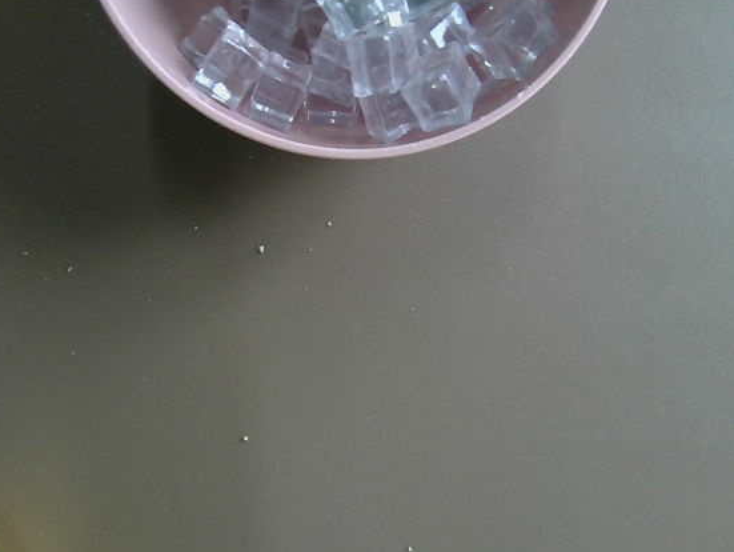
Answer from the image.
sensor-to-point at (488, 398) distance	0.33 m.
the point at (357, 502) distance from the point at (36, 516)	0.17 m.
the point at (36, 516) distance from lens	0.32 m.
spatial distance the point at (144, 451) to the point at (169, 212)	0.13 m.
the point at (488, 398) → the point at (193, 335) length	0.16 m.
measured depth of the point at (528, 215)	0.32 m.
